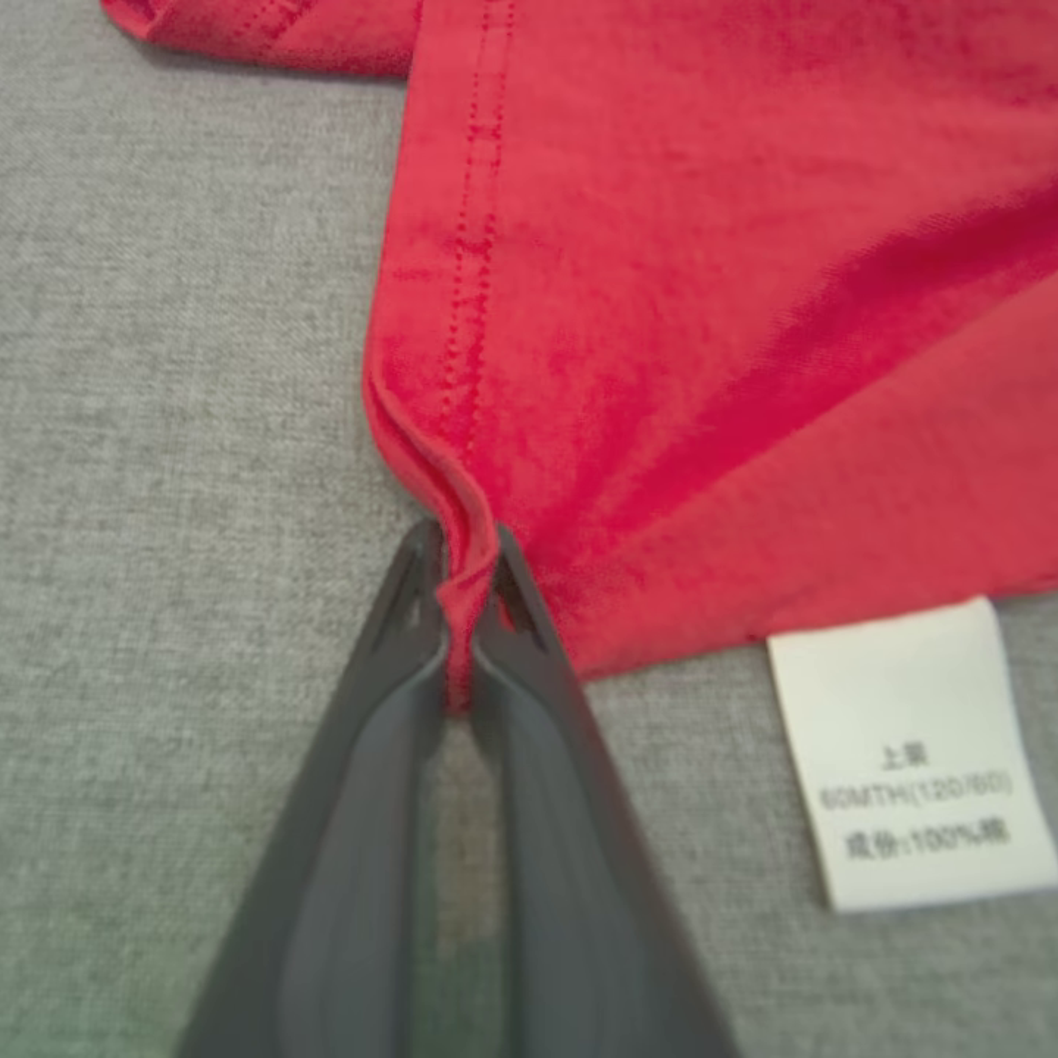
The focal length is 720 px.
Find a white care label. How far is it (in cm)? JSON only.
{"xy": [889, 685], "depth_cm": 8.9}
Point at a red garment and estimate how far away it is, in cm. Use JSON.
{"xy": [877, 332], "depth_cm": 12.0}
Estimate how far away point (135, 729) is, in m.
0.083
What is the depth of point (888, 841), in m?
0.081
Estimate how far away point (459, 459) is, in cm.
10.4
